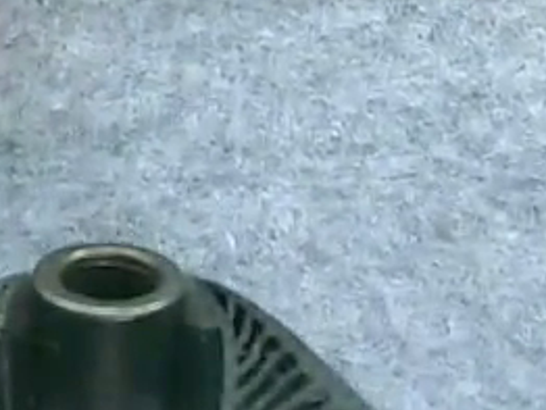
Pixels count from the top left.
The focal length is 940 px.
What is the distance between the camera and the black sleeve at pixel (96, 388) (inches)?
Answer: Roughly 4.4 inches.
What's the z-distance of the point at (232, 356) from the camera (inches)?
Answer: Roughly 4.3 inches.
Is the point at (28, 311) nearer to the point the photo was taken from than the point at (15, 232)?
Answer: Yes.
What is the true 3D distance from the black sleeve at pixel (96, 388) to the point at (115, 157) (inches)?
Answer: Roughly 3.9 inches.
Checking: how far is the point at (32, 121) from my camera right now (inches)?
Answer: Roughly 8.2 inches.
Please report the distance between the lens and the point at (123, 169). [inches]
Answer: Roughly 8.0 inches.
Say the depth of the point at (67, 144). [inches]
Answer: Roughly 8.1 inches.
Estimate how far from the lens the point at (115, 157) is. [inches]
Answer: Roughly 8.0 inches.
